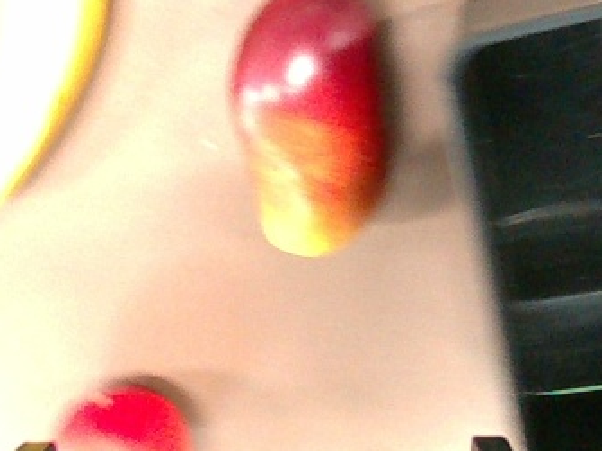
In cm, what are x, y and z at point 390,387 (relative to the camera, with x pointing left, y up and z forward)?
(-5.0, -9.0, 39.4)

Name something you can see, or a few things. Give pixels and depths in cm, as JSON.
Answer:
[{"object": "small red fruit", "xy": [128, 446], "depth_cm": 37.3}, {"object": "red-yellow mango", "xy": [313, 117], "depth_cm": 25.7}]

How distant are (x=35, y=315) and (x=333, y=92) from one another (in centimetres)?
24.5

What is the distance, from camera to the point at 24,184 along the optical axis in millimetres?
362

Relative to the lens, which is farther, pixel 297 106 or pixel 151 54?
pixel 151 54

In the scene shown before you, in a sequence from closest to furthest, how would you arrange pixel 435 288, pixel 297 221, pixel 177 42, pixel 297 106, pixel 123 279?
pixel 297 106
pixel 297 221
pixel 177 42
pixel 435 288
pixel 123 279

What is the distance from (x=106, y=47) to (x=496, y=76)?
0.176m

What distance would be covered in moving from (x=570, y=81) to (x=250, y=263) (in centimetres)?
17.9

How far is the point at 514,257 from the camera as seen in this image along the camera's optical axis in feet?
1.120

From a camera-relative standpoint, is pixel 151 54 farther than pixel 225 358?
No

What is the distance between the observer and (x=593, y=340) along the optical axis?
36.0 centimetres

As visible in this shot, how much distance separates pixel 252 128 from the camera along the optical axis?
26.9 centimetres

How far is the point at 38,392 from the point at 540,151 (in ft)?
1.072

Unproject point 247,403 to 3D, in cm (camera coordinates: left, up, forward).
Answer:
(3.2, -10.4, 41.5)

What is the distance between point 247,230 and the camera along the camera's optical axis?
0.356 m

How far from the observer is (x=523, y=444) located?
0.989 ft

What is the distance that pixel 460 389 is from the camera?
0.388m

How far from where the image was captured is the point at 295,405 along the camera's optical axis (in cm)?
41.1
